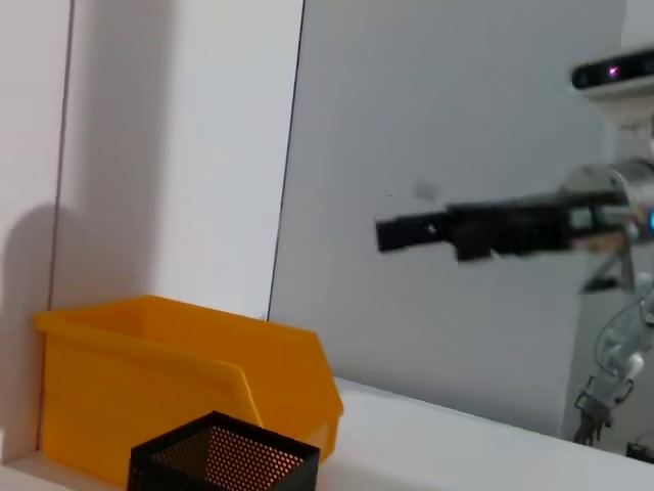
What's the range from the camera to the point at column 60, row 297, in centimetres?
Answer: 52cm
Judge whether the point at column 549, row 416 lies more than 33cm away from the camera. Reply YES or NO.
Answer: YES
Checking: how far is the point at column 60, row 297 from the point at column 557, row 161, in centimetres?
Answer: 58cm
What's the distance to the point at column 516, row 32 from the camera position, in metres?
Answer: 0.77m
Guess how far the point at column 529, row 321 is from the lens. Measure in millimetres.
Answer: 782mm
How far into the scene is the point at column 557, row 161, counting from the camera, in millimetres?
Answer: 765mm
